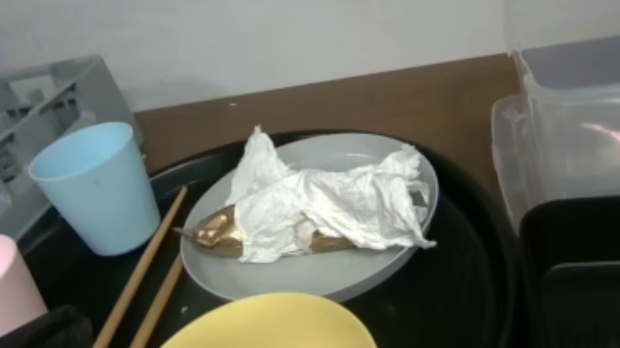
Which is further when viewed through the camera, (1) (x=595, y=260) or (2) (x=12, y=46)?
(2) (x=12, y=46)

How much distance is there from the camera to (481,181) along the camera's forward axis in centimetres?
40.4

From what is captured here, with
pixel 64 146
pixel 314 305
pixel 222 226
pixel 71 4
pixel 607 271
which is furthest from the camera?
pixel 71 4

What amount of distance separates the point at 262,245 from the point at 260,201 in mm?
30

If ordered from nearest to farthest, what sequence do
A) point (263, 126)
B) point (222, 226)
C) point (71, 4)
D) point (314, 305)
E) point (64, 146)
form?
point (314, 305), point (222, 226), point (64, 146), point (263, 126), point (71, 4)

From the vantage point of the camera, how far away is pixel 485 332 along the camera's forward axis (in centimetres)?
29.0

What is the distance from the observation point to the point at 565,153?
29.7 centimetres

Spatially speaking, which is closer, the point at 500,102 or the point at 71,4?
the point at 500,102

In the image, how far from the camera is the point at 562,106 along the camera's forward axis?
27.5cm

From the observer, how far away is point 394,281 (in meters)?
0.338

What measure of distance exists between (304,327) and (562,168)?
0.170 meters

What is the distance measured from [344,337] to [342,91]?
378mm

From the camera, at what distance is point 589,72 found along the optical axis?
43.3cm

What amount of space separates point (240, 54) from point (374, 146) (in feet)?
0.860

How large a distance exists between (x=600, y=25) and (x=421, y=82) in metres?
0.195

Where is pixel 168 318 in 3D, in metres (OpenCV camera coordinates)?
(-0.091, 0.093, 0.365)

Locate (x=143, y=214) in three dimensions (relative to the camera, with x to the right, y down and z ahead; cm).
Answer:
(-12.8, 3.1, 43.2)

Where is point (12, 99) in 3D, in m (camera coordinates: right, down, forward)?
(-0.334, -0.085, 0.630)

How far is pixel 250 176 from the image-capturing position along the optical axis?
44.5 cm

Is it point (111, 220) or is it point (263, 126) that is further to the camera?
point (263, 126)

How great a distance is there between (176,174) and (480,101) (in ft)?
0.953

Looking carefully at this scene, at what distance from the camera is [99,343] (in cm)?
35.7

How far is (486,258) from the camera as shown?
13.04 inches
